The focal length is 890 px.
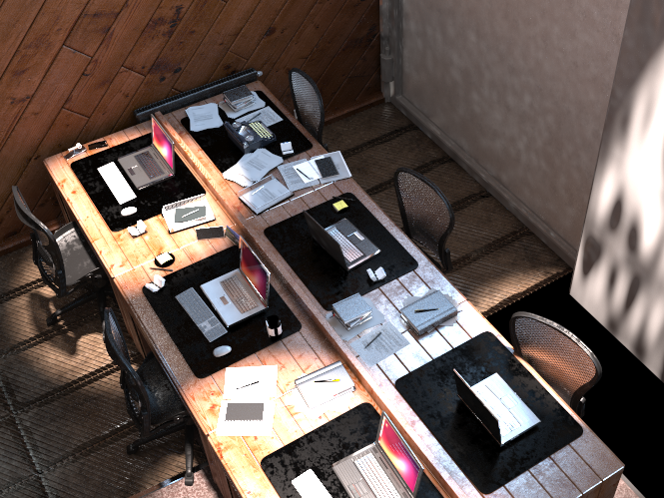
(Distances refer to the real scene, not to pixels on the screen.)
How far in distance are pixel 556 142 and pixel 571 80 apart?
545mm

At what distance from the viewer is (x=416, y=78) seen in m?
7.49

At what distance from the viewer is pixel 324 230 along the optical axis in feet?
17.8

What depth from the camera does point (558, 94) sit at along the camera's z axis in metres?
5.86

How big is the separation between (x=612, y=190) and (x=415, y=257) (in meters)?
1.28

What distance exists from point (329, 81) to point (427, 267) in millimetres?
2629

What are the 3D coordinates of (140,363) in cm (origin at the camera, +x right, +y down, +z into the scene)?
(-129, 78, 608)

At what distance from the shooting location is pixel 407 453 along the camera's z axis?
4341mm

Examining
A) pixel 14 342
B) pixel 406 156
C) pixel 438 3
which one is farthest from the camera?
pixel 406 156

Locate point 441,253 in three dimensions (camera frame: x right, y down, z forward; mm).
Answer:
(720, 33, 5771)

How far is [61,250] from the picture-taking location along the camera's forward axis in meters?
6.21

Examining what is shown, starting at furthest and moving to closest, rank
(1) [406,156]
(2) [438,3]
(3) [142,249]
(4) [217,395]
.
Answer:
(1) [406,156] → (2) [438,3] → (3) [142,249] → (4) [217,395]

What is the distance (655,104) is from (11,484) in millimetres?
4363

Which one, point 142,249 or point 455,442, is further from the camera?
point 142,249

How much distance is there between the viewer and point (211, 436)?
4.77 m

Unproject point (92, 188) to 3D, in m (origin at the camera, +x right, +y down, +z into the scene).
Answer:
(-1.65, -0.42, 6.23)

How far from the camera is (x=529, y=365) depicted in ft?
16.3

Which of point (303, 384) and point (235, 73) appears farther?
point (235, 73)

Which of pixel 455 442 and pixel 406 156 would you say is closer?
pixel 455 442

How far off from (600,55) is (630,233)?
1104 millimetres

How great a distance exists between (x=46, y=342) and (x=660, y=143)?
423 cm

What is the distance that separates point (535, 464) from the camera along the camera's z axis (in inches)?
178

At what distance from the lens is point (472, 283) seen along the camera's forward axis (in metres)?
6.41
